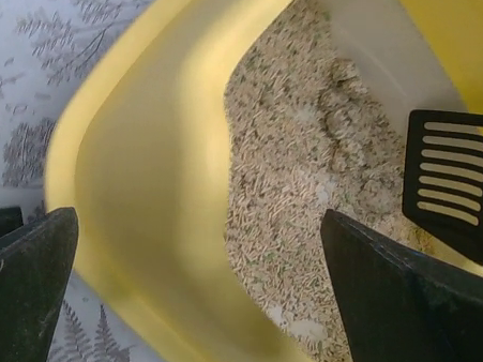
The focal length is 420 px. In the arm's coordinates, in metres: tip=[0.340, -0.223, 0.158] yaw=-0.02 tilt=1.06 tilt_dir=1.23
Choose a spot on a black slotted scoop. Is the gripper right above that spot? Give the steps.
Black slotted scoop: at (470, 192)
Spot straight below the gripper: (199, 220)
Offset right in the picture ~ 0.238 m
Offset up in the picture ~ 0.018 m
Picture right, in the arm's axes = (cos(yaw), sin(yaw)) = (cos(-0.02), sin(-0.02)) = (1.000, -0.020)
Picture up, in the arm's axes = (-sin(yaw), cos(yaw)) = (0.020, 1.000)
Move = offset right * picture right + offset up * picture up = 0.238 * (1.000, -0.020) + 0.018 * (0.020, 1.000) = (0.238, 0.013) m
Target = tip + move = (0.340, -0.223) + (0.238, 0.013) = (0.578, -0.210) m
Distance to move = sqrt(0.238**2 + 0.013**2) = 0.238 m
Lined up (within 0.02 m)? 0.238 >= 0.02, so no
